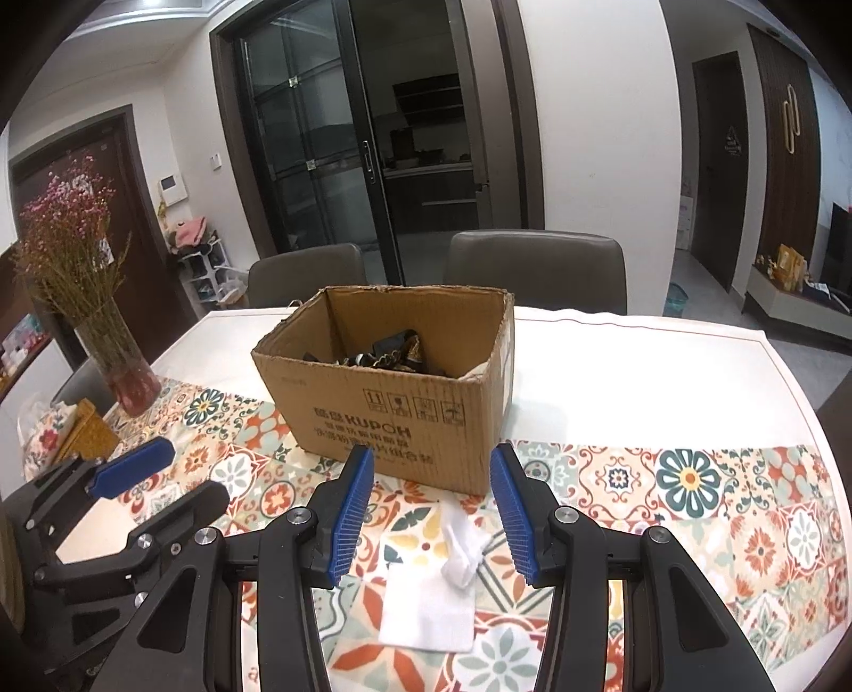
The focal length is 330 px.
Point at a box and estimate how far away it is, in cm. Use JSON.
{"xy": [430, 428], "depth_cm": 25.2}
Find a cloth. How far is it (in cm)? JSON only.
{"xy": [427, 614], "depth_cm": 21.6}
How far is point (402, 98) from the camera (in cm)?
255.7
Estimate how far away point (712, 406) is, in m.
0.322
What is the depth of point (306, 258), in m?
0.722
